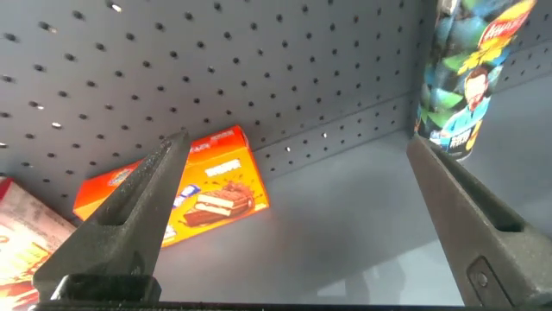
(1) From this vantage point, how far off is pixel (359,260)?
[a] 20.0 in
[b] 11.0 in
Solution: b
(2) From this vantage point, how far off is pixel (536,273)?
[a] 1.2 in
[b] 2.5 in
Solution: b
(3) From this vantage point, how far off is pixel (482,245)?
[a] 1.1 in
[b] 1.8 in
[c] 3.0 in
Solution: c
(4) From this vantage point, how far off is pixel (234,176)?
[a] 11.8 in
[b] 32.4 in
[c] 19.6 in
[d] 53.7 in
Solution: a
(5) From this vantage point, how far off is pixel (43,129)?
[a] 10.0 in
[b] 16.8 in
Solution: a
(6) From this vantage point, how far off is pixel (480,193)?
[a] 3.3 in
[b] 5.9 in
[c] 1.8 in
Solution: a
